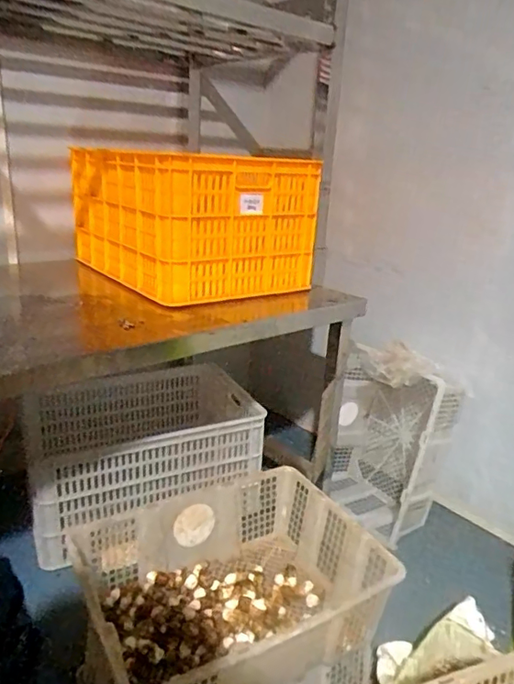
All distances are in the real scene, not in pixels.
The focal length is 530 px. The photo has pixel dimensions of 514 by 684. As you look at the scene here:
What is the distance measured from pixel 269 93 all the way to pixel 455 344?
870 mm

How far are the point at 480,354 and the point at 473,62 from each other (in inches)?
28.27

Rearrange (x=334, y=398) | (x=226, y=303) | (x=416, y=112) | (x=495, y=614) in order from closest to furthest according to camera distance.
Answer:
1. (x=226, y=303)
2. (x=495, y=614)
3. (x=416, y=112)
4. (x=334, y=398)

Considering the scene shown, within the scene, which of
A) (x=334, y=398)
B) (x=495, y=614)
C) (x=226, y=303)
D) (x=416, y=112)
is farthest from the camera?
(x=334, y=398)

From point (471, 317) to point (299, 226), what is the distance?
0.593 m

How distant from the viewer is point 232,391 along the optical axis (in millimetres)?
1523

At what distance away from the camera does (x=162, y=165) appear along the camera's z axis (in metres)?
0.976

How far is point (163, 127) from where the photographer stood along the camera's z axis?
1.521m

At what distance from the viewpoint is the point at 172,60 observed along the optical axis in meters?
1.461

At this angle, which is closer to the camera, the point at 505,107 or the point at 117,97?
the point at 505,107

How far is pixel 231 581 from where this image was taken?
98.4 cm

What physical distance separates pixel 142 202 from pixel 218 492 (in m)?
0.602

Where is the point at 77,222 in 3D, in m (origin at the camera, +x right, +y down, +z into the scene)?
(-0.469, -0.313, 1.388)

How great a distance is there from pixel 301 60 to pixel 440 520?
1274mm

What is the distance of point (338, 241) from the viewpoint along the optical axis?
1633 mm

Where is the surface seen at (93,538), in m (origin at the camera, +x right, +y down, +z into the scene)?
(-0.287, 0.345, 0.931)

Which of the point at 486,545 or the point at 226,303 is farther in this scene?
the point at 486,545

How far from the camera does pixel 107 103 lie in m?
1.473

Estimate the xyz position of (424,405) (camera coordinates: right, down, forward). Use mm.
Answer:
(462, 176, 1465)

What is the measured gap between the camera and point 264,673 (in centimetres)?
76.8

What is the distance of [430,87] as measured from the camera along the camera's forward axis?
1.332 metres

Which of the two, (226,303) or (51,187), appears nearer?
(226,303)

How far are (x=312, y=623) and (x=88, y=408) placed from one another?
3.344 feet
